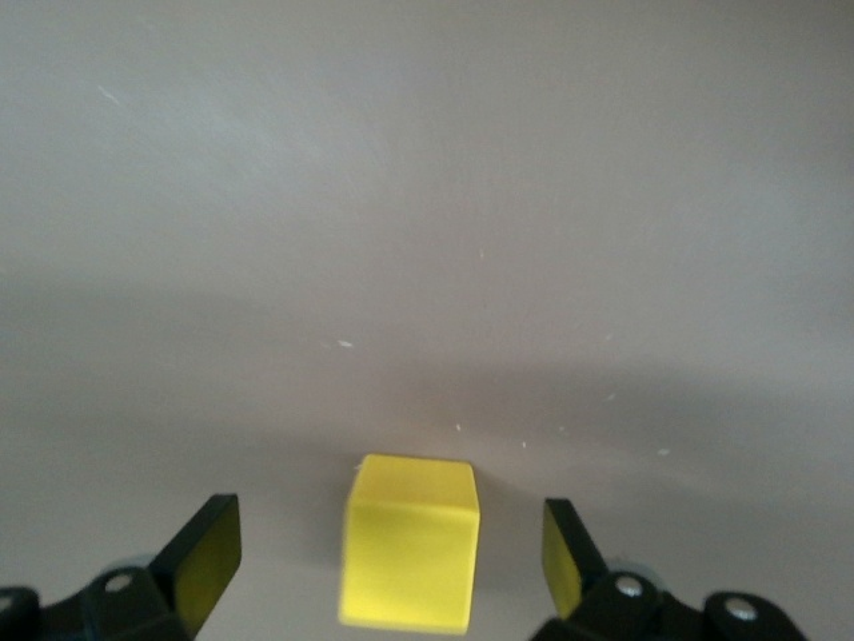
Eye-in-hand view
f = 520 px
How far would the fingers have to move in a straight line to touch the yellow block @ <414, 510> in cm? Roughly is fine. Format: JSON
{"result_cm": 3}
